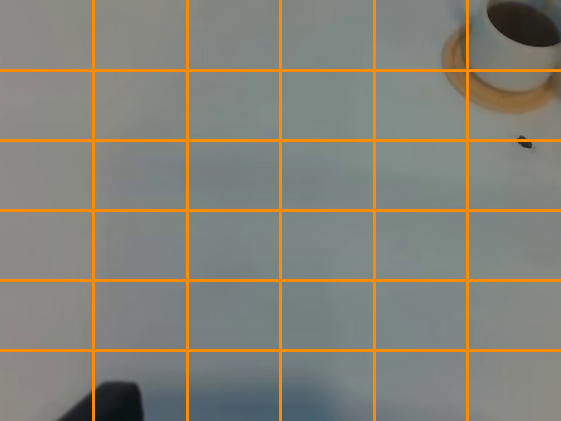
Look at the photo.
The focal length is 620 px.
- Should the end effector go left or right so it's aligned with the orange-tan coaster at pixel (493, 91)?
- right
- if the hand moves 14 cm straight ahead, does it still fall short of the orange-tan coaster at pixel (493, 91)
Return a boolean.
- true
